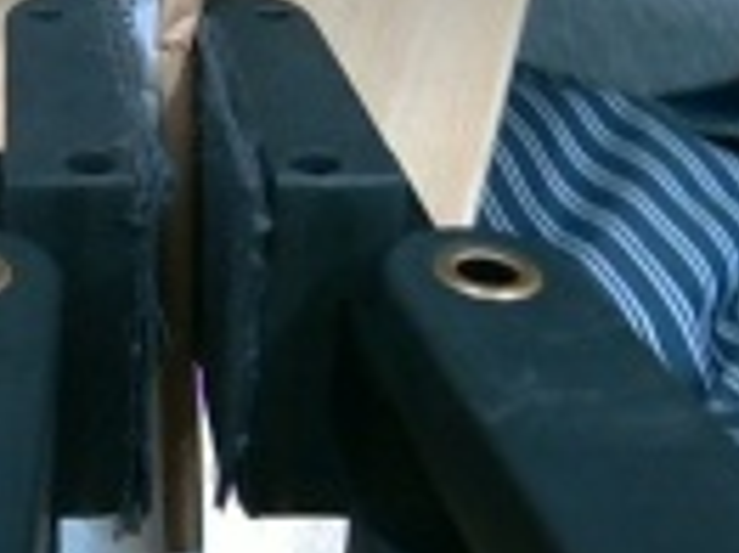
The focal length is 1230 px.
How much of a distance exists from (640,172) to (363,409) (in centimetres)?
29.2

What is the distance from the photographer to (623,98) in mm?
400

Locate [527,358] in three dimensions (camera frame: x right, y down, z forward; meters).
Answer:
(0.008, 0.004, 0.074)

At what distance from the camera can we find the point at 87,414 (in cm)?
8.8

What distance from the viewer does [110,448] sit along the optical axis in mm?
89

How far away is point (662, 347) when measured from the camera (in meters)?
0.317

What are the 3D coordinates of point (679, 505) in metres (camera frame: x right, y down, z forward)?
(0.014, 0.010, 0.064)

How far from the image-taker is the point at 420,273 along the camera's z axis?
8.0cm

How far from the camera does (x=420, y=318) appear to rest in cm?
7.6

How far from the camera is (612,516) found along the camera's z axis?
0.063 m

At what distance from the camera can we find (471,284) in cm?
8.0

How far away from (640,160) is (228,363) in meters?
0.293

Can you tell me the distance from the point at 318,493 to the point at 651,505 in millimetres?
34

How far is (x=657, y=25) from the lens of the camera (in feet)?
4.373

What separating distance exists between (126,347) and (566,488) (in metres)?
0.035

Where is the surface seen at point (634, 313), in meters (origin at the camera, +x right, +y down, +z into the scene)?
(0.061, 0.008, 0.322)

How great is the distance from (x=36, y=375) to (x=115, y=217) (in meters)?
0.019

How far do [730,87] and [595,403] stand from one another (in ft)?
1.191
